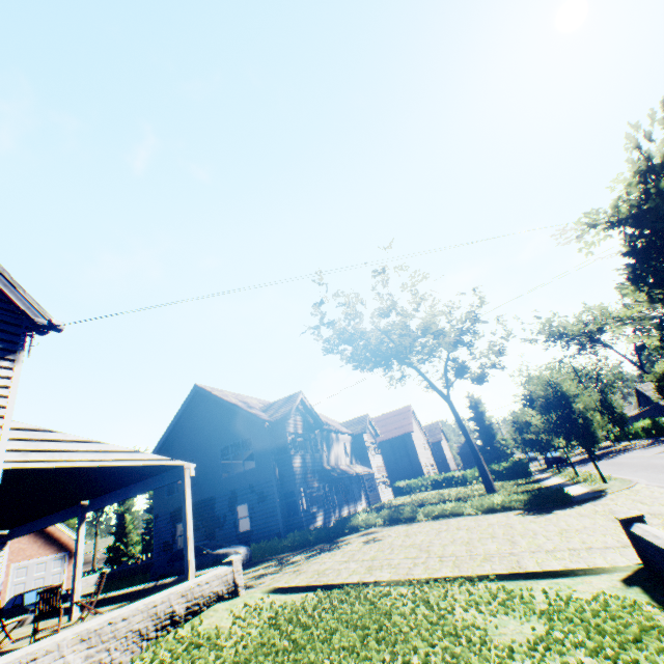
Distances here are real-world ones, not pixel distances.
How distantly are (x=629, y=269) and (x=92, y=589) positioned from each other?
36640 mm

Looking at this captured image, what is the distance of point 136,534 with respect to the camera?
52.2 meters

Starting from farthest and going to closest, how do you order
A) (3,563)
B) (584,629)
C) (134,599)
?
(3,563) → (134,599) → (584,629)

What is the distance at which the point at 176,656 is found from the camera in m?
6.82

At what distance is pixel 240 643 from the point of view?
7.00 metres

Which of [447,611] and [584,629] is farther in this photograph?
[447,611]

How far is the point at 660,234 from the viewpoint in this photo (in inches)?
221

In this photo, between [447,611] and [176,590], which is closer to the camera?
[447,611]

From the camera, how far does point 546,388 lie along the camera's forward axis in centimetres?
1964

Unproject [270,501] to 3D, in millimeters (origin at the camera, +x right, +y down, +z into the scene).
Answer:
(-3701, 10171, 19906)

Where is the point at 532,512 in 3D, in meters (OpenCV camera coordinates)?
(8.99, 8.07, 14.88)

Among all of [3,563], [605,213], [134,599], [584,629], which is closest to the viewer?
[584,629]

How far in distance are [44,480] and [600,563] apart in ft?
43.9

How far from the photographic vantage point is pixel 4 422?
707 cm

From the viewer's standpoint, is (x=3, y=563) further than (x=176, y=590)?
Yes

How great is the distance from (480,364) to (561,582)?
24.7 m

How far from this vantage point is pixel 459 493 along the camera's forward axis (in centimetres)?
2733

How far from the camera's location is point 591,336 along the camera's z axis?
155 feet

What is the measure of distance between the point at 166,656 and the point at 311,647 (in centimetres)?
335

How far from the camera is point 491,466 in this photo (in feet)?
120

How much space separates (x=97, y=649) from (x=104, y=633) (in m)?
0.26

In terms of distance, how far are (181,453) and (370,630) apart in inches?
837

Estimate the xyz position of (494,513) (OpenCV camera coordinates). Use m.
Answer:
(7.98, 8.90, 16.31)
